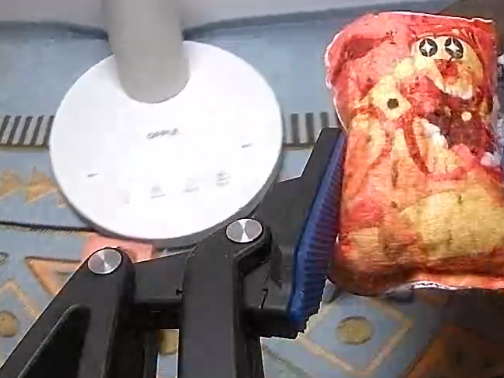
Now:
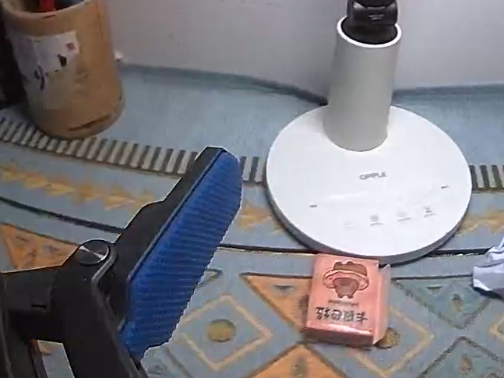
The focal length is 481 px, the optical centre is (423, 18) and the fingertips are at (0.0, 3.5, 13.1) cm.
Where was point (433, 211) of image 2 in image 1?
[228, 178]
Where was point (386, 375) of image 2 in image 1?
out of view
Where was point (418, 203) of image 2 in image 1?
[211, 168]
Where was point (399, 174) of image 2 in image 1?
[193, 130]
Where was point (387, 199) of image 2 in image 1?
[175, 163]
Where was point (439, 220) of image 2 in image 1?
[235, 189]
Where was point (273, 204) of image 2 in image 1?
[54, 174]
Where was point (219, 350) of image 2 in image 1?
[5, 345]
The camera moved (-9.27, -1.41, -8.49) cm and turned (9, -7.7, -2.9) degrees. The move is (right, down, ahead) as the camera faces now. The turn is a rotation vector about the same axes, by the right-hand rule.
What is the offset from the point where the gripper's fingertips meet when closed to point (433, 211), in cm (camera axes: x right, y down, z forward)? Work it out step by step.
In image 1: (228, 178)
Lens distortion: too large to triangulate
Depth by eye ~ 33.0 cm
Right of the camera ~ 0.7 cm
Down from the camera ~ 14.1 cm
From the fingertips = (right, down, depth) - fingertips = (0.7, 14.1, 33.0) - (0.0, 3.5, 13.1) = (0.7, 10.6, 19.9) cm
Would the fingertips close on that exact spot? no
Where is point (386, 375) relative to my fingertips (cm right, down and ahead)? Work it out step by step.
In image 1: out of view, so can't triangulate
Depth by eye ~ 22.8 cm
Right of the camera ~ -2.2 cm
Down from the camera ~ 21.3 cm
From the fingertips = (right, down, depth) - fingertips = (-2.2, 21.3, 22.8) - (0.0, 3.5, 13.1) = (-2.2, 17.8, 9.7) cm
Would the fingertips close on that exact spot? no
